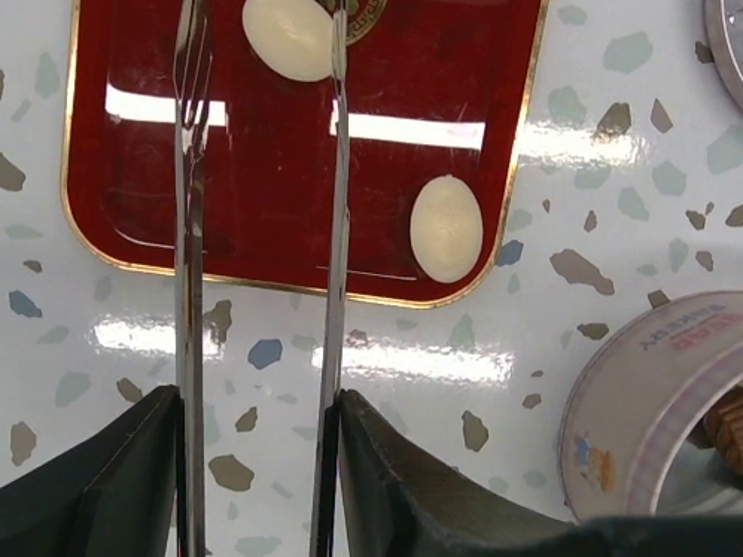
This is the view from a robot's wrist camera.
distance from fingertips to the red tray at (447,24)? A rough figure will do. Spell it out. -> seventeen centimetres
